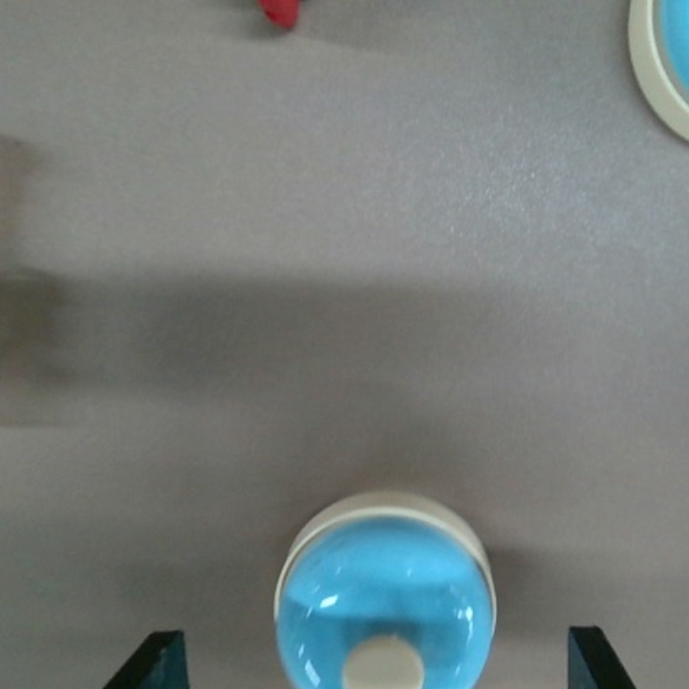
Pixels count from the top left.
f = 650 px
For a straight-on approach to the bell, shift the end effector 0.2 centimetres right and 0.9 centimetres up.
